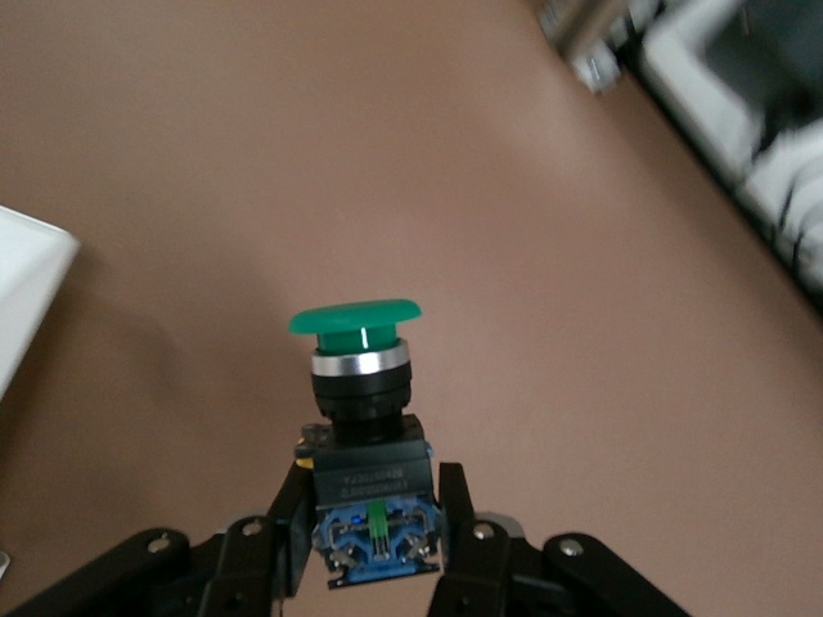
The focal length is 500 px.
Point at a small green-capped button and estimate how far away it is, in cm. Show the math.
Location: (361, 327)
Edges: (353, 304), (359, 353)
Apparent size = √((359 - 353)² + (353 - 304)²) = 49 px
Actual size ≈ 1.4 cm
Depth = focal length · actual size / apparent size = 500 · 1.4 / 49 = 14.3 cm
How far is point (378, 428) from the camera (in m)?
0.145
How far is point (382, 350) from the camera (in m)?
0.145
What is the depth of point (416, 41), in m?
0.395
